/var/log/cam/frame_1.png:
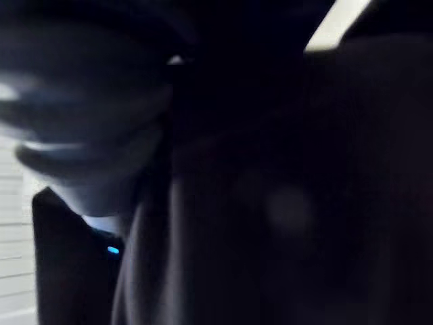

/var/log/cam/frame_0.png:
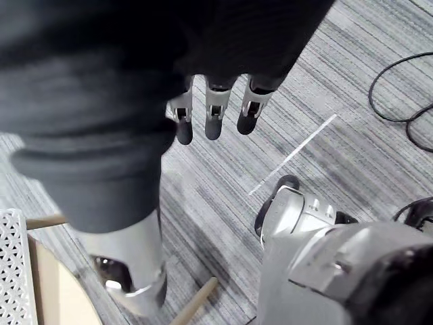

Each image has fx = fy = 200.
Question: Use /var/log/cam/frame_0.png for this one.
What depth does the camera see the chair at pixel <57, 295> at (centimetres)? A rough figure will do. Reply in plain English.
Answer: Roughly 29 centimetres.

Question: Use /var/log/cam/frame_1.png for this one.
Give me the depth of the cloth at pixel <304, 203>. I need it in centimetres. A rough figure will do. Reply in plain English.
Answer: It's 5 centimetres away.

